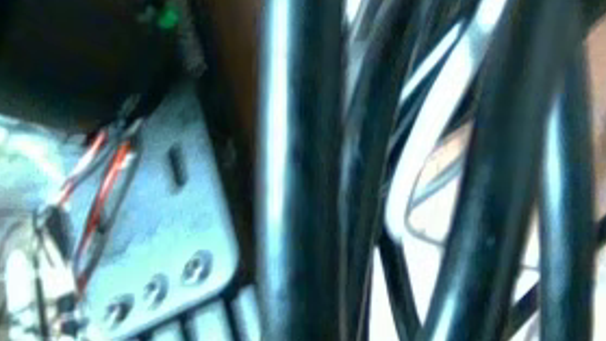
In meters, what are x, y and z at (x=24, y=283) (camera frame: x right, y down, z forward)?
(-0.651, 0.266, 1.649)

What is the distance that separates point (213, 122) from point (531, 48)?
0.178m

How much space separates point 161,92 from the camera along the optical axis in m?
0.244

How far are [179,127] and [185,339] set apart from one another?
7.0 cm

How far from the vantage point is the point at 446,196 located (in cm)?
20.8

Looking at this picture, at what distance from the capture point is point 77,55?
0.738ft

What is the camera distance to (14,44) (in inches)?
8.36

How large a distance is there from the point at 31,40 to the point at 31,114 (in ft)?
0.086

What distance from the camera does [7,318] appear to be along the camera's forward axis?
1.666 metres

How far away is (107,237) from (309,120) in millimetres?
197

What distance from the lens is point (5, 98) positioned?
8.69 inches

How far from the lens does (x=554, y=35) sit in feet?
0.229

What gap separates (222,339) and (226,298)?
13 mm

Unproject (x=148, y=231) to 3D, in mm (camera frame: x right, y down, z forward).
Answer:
(-51, 20, 234)

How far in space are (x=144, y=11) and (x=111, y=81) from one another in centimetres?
2.7

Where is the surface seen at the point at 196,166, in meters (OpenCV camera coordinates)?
(-0.034, -0.001, 0.229)

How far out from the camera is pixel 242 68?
10.41 inches

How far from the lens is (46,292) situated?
1602 mm
